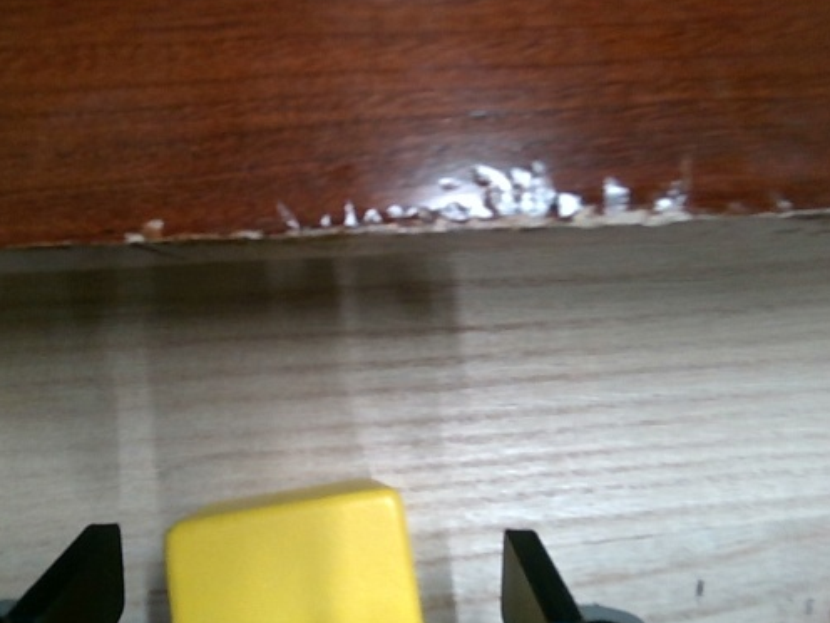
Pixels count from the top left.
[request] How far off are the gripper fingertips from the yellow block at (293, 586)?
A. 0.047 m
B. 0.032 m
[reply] B
